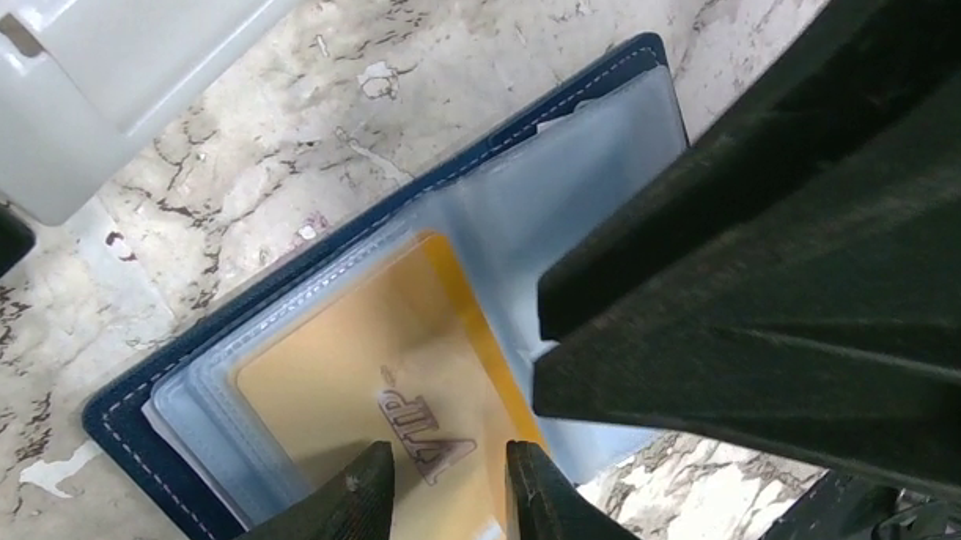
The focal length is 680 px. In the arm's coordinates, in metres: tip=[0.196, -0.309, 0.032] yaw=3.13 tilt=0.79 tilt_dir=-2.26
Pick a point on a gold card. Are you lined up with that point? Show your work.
Gold card: pixel (384, 370)
Going straight down, the gripper lands at: (427, 441)
Error right in the picture ≈ -0.009 m
Error up in the picture ≈ 0.019 m
Picture right, in the arm's axes = (cos(yaw), sin(yaw)) = (cos(3.13), sin(3.13)) = (-1.000, 0.012)
Picture up, in the arm's axes = (-sin(yaw), cos(yaw)) = (-0.012, -1.000)
Move = error right × picture right + error up × picture up = -0.009 × (-1.000, 0.012) + 0.019 × (-0.012, -1.000) = (0.009, -0.019) m
Goal = tip + move = (0.196, -0.309) + (0.009, -0.019) = (0.205, -0.328) m
Distance to move = √(0.009² + (-0.019)²) = 0.021 m
Lined up (within 0.02 m)? 0.021 ≥ 0.02, so no
